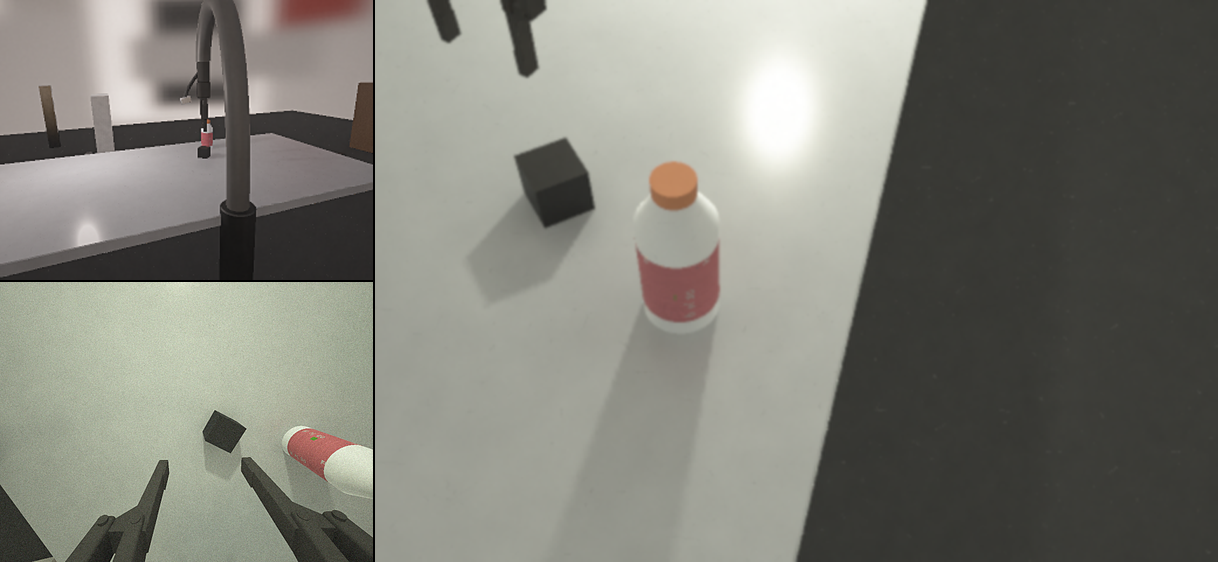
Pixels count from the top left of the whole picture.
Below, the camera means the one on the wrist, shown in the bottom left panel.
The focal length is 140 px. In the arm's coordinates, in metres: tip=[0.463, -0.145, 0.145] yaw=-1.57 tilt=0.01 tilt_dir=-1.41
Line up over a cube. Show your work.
Cube: pixel (223, 431)
Spot straight below the gripper: (196, 425)
Gap right in the picture: about 0.036 m
Gap up in the picture: about 0.001 m
Picture right, in the arm's axes = (cos(yaw), sin(yaw)) = (cos(-1.57), sin(-1.57)) = (0.001, -1.000)
Picture up, in the arm's axes = (-sin(yaw), cos(yaw)) = (1.000, 0.001)
Move = gap right * picture right + gap up * picture up = 0.036 * (0.001, -1.000) + 0.001 * (1.000, 0.001) = (0.001, -0.036) m
Target = tip + move = (0.463, -0.145) + (0.001, -0.036) = (0.464, -0.181) m
Distance to move = sqrt(0.001^2 + (-0.036)^2) = 0.036 m
Lined up before moving (within 0.02 m)? 0.036 >= 0.02, so no
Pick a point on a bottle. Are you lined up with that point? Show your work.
Bottle: pixel (332, 459)
Spot straight below the gripper: (196, 425)
Gap right in the picture: about 0.153 m
Gap up in the picture: about -0.025 m
Picture right, in the arm's axes = (cos(yaw), sin(yaw)) = (cos(-1.57), sin(-1.57)) = (0.001, -1.000)
Picture up, in the arm's axes = (-sin(yaw), cos(yaw)) = (1.000, 0.001)
Move = gap right * picture right + gap up * picture up = 0.153 * (0.001, -1.000) + (-0.025) * (1.000, 0.001) = (-0.025, -0.153) m
Target = tip + move = (0.463, -0.145) + (-0.025, -0.153) = (0.438, -0.298) m
Distance to move = sqrt((-0.025)^2 + (-0.153)^2) = 0.155 m
Lined up (within 0.02 m)? 0.155 >= 0.02, so no
